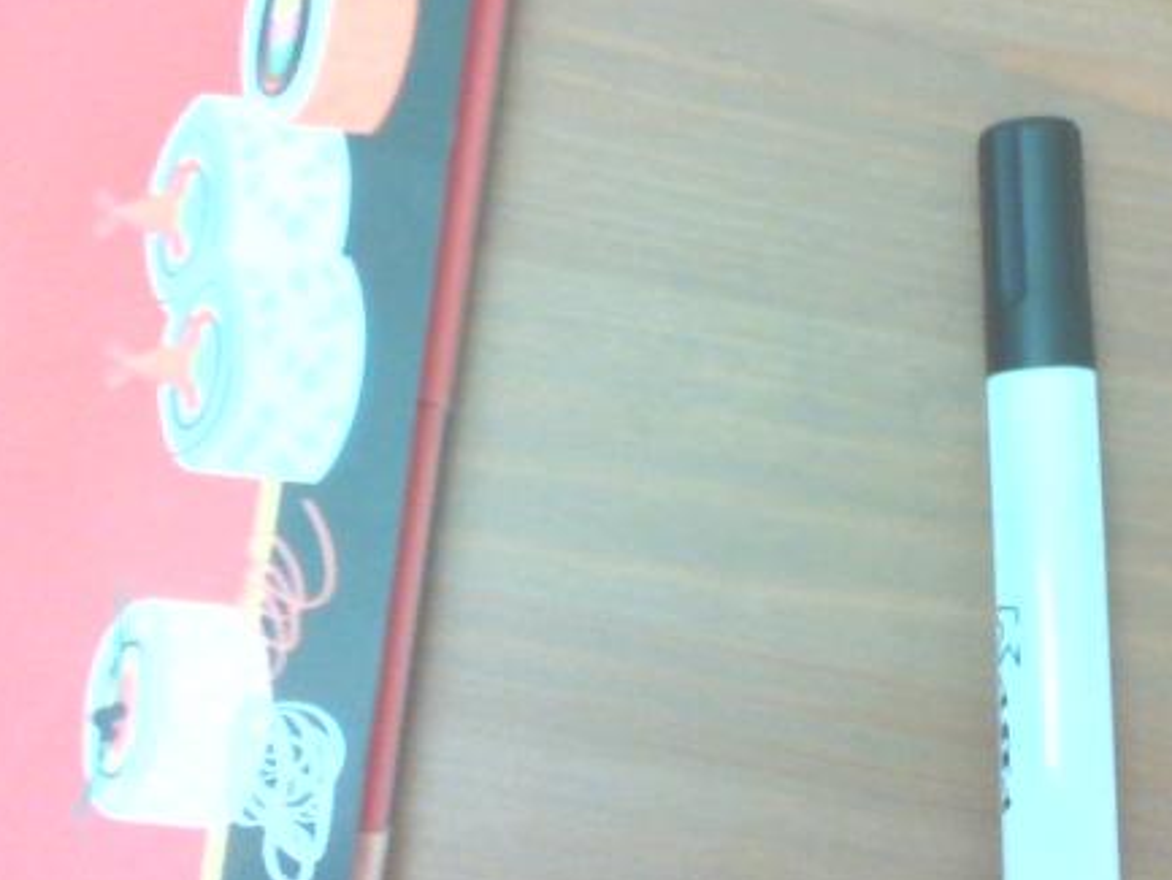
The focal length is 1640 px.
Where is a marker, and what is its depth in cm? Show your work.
Location: (1043, 407)
Endpoints: (997, 617), (1105, 614)
Size in pixels = √((1105 - 997)² + (617 - 614)²) = 108 px
Actual size ≈ 1.4 cm
Distance from the camera = focal length × actual size / size in pixels = 1640 × 1.4 / 108 = 21.3 cm
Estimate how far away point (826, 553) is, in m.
0.223
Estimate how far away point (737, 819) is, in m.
0.218
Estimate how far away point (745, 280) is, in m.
0.226
